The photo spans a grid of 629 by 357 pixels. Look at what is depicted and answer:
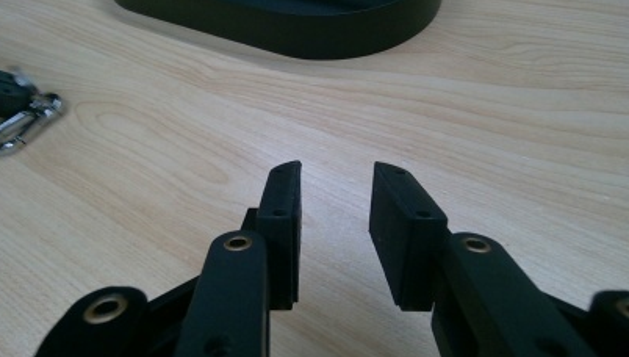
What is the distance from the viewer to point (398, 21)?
197 mm

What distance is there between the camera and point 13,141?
193 mm

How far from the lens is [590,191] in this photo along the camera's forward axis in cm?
14.6

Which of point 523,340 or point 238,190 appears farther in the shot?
point 238,190

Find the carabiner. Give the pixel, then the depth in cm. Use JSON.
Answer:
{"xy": [16, 126], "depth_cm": 19.2}

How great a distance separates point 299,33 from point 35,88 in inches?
6.40

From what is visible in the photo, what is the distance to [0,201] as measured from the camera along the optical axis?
174mm

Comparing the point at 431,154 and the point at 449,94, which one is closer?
the point at 431,154

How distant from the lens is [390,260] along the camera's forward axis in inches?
3.42

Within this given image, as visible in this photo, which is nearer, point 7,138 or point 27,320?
point 27,320

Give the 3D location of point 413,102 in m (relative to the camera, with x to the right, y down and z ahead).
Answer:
(0.054, -0.041, 0.184)

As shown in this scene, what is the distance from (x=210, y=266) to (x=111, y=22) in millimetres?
281

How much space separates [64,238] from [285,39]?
6.26 inches

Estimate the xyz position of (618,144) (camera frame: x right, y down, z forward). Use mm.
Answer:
(140, -16, 158)

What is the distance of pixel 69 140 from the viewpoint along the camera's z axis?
19.4 cm

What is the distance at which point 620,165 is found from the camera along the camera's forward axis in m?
0.152

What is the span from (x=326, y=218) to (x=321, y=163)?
0.030 meters

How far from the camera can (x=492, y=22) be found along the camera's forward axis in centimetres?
21.7
